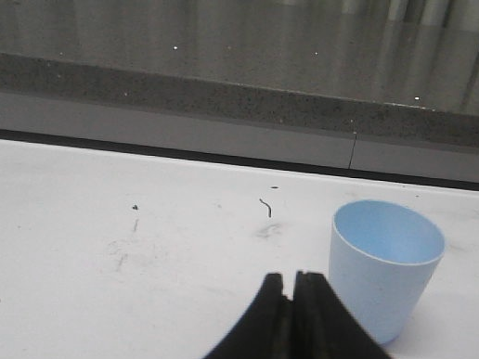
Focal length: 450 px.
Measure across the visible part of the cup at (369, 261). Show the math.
True size ≈ 6.6 cm
Edge pixels: (331, 241), (422, 290)
Apparent size = sqrt((422 - 331)^2 + (290 - 241)^2) = 103 px
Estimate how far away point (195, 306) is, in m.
0.332
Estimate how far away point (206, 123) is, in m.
0.514
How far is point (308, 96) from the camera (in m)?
0.498
